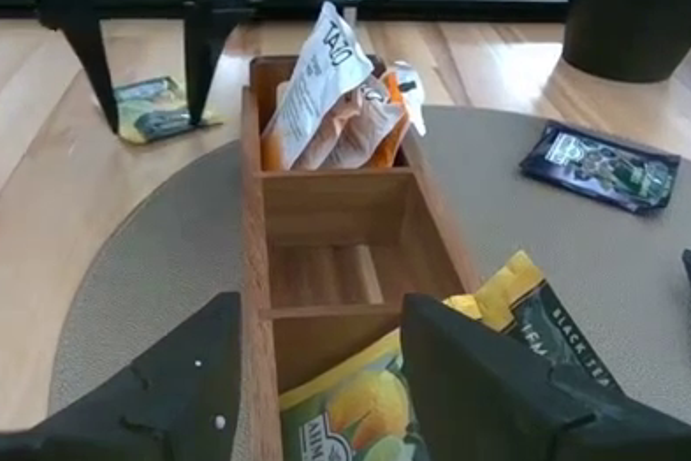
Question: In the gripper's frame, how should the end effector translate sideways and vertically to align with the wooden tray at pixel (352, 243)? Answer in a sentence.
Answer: Move 2.5 centimeters right and 4.6 centimeters down.

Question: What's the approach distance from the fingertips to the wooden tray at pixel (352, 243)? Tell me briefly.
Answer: Close to 14.6 centimeters.

